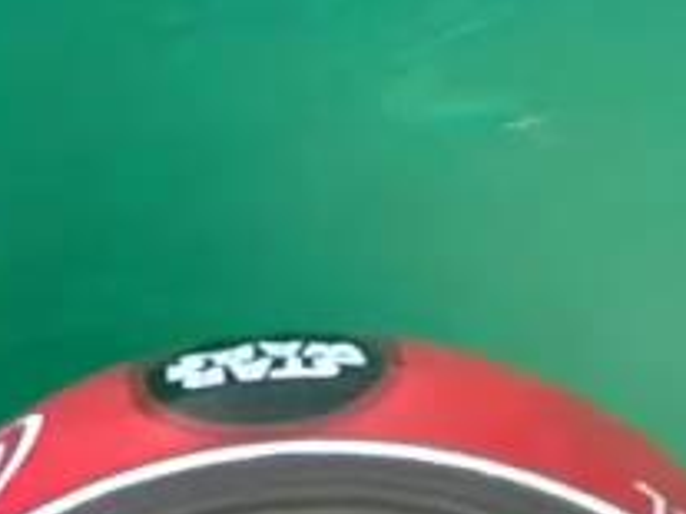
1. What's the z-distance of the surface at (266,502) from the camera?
approx. 2.3 inches
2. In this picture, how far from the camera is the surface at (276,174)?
approx. 7.0 inches
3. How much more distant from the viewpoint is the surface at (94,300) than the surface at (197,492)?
approx. 4.5 inches
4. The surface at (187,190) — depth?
approx. 6.9 inches
